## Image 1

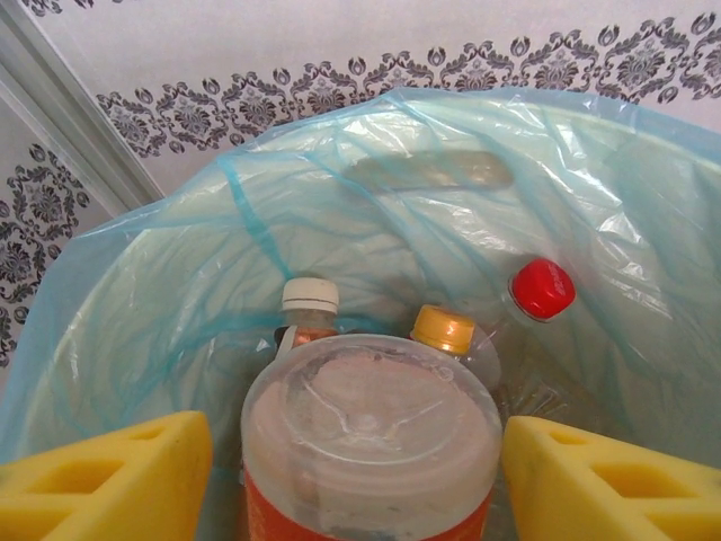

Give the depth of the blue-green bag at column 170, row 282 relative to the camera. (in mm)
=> 192 mm
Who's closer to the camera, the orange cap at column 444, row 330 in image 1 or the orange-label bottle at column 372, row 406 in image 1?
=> the orange-label bottle
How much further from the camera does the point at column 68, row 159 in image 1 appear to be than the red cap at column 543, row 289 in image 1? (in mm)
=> 150 mm
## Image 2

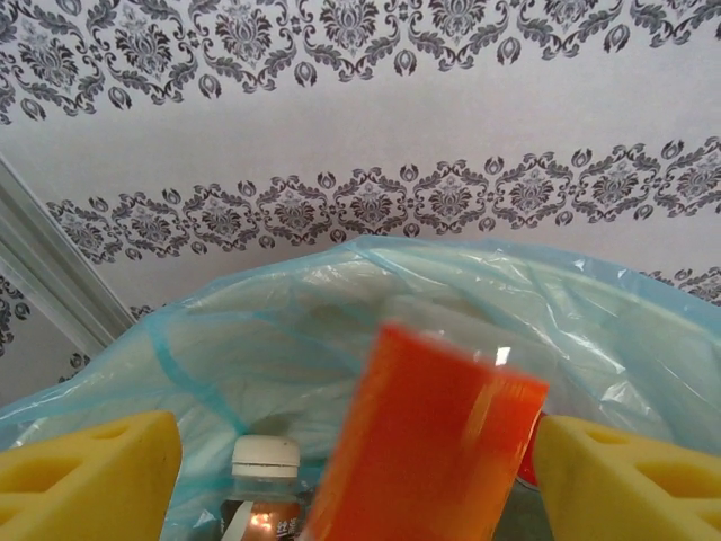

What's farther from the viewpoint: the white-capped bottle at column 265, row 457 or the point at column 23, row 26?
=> the point at column 23, row 26
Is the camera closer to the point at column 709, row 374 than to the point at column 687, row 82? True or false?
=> true
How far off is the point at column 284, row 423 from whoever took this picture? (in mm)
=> 229 mm
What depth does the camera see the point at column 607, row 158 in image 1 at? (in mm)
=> 175 mm
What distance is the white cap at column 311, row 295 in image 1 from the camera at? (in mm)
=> 242 mm
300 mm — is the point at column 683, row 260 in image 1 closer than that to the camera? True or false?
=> true
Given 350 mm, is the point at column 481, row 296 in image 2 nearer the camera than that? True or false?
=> true
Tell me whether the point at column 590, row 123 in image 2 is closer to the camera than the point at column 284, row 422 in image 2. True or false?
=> false
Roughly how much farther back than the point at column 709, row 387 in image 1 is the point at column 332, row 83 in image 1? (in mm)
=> 166 mm
